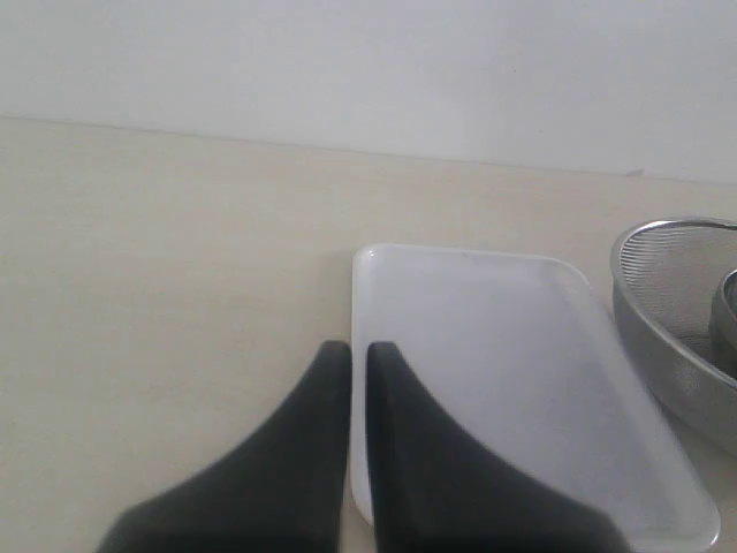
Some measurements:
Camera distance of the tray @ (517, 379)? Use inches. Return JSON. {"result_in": 14.7}
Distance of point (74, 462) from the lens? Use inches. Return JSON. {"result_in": 11.4}
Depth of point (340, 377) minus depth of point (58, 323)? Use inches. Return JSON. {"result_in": -10.7}
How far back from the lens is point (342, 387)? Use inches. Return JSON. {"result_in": 3.7}
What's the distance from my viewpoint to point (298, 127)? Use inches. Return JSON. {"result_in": 24.6}
